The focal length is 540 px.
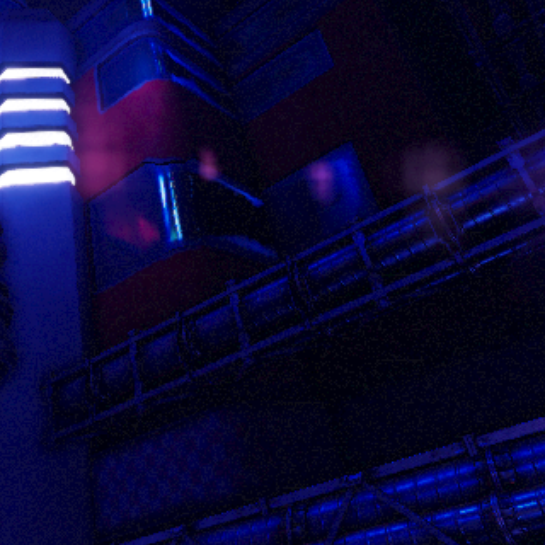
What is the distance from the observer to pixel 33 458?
76.1 ft

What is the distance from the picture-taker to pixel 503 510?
1096 centimetres

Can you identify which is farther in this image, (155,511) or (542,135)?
(155,511)

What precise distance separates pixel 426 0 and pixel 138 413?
46550 mm

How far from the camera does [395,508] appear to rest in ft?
39.0

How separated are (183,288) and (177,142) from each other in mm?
7843

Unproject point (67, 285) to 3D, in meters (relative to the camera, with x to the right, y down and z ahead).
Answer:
(-9.80, 0.41, 26.25)

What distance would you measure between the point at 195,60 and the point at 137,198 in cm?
1121

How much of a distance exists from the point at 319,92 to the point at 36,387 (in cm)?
2120

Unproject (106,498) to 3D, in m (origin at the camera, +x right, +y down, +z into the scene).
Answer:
(-6.46, 8.42, 22.91)

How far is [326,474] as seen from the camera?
79.8 feet

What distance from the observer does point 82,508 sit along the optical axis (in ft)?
75.6

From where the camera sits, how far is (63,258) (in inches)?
1053

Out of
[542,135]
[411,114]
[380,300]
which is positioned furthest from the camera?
[411,114]

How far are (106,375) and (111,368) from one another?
352 millimetres

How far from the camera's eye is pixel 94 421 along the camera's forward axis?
72.2 feet

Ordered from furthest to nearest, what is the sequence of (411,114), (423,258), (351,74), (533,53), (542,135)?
(351,74) > (411,114) > (533,53) > (423,258) > (542,135)

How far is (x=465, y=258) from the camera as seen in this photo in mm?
15239

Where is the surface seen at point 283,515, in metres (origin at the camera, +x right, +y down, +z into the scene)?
(0.24, 5.67, 14.57)

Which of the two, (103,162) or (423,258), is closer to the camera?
(423,258)

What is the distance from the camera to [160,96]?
2763 centimetres

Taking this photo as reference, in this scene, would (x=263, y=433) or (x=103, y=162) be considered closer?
(x=263, y=433)

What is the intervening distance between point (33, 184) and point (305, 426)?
17966 mm
